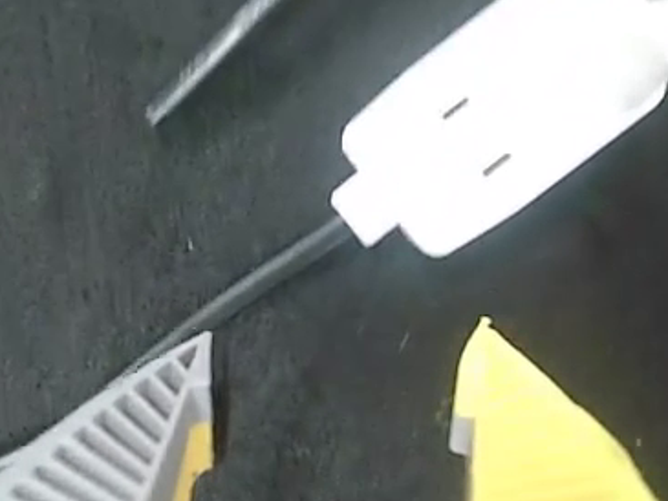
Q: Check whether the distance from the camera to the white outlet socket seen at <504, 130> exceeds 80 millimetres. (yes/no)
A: Yes
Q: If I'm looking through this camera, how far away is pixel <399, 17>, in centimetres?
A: 15.4
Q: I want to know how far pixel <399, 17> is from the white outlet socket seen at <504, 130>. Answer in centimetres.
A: 3.2
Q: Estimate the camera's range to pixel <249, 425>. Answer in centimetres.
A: 16.5
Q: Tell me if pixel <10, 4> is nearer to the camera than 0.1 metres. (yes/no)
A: No
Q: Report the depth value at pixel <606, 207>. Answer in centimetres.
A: 16.6
